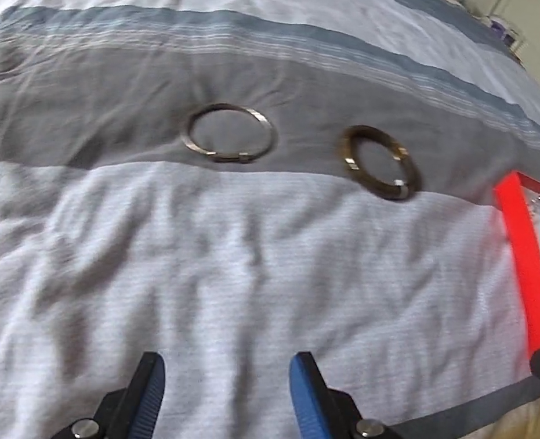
Question: Let me know the depth of pixel [308, 341]. I need it in m. A rough figure will do.
Answer: about 0.20 m

Question: Depth of pixel [14, 306] from the viewer? I need it in m. A rough figure will do.
Answer: about 0.15 m

Question: Does the camera see pixel [266, 428] at a greater distance than pixel [372, 386]?
Answer: no

Question: Kindly provide the distance between pixel [144, 107] and pixel [14, 306]. I need it in m. A rough figure will do.
Answer: about 0.18 m

Question: how far between pixel [528, 339] and pixel [266, 428]
I need it in m. A rough figure will do.
Answer: about 0.27 m

Question: is pixel [528, 339] closer than 0.1 m to the camera
Answer: no

Question: distance camera pixel [144, 107]
I need it in m. A rough figure will do.
Answer: about 0.26 m

